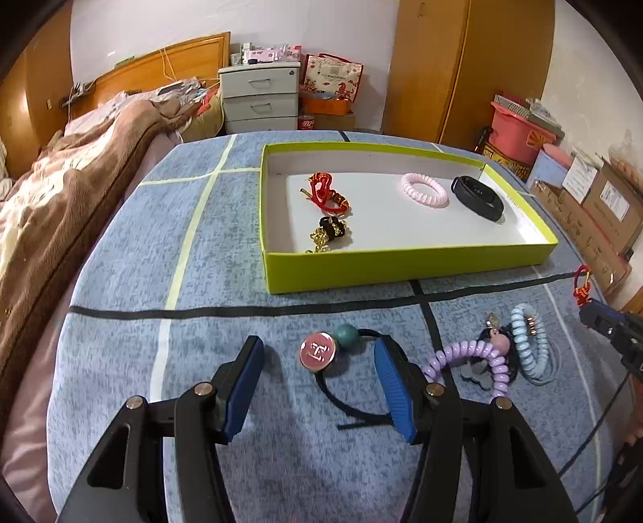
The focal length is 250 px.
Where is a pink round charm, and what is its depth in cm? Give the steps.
Position in the image: (318, 349)
Edges: (303, 365), (331, 337)
Size in pixels = √((331 − 303)² + (365 − 337)²) = 40 px
Physical size ≈ 1.9 cm
Depth = focal length × physical size / size in pixels = 250 × 1.9 / 40 = 11.9 cm
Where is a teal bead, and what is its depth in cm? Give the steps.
Position in the image: (347, 336)
Edges: (339, 325), (353, 345)
Size in pixels = √((353 − 339)² + (345 − 325)²) = 24 px
Physical size ≈ 1.2 cm
Depth = focal length × physical size / size in pixels = 250 × 1.2 / 24 = 12.5 cm
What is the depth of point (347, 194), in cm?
21.0
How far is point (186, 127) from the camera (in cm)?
72.1
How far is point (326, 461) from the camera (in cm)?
8.9
